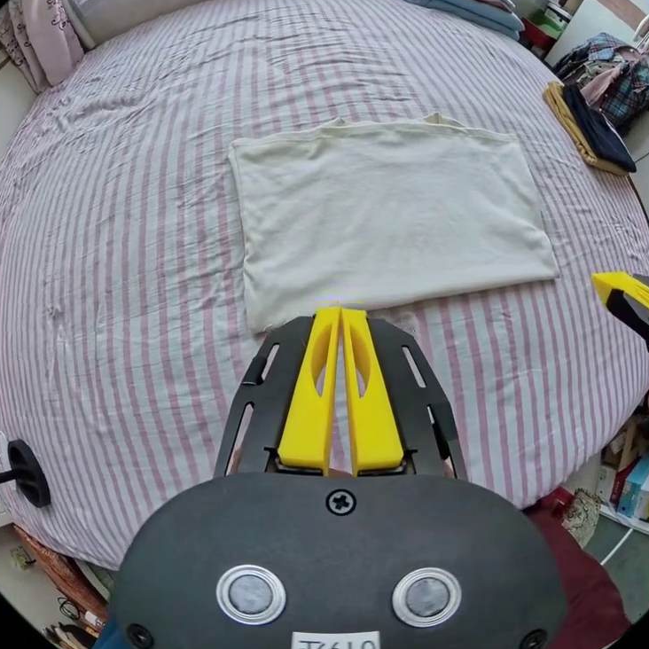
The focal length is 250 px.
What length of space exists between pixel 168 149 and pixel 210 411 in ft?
1.347

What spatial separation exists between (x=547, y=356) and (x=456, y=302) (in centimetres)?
18.8

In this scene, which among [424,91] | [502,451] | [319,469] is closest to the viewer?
[319,469]

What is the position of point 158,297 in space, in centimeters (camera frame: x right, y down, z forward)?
(-22.0, -3.3, 28.7)

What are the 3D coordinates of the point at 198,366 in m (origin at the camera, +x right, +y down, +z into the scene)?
(-0.152, 0.052, 0.278)

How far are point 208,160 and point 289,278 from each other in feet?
0.777

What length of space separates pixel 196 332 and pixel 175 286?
6.8 centimetres

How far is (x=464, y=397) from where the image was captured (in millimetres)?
278

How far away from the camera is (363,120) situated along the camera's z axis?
0.312 metres

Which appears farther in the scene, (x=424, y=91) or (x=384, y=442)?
(x=424, y=91)

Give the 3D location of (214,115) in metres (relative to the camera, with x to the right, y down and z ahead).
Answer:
(-0.193, -0.349, 0.306)

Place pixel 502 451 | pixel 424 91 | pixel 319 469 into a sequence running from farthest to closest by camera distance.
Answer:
pixel 424 91, pixel 502 451, pixel 319 469

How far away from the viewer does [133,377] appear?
271 mm

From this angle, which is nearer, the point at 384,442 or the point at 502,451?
the point at 384,442

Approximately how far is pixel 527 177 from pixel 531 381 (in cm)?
32.5

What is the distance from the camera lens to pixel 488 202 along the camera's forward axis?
11.23 inches

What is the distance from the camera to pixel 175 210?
29.8 centimetres

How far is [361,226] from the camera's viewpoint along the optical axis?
293 mm

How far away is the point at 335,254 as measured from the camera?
0.287 meters

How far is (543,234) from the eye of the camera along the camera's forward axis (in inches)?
10.73

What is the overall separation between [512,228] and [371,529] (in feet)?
1.300

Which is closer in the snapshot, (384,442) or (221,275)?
(384,442)

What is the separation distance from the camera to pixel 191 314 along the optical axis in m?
0.287
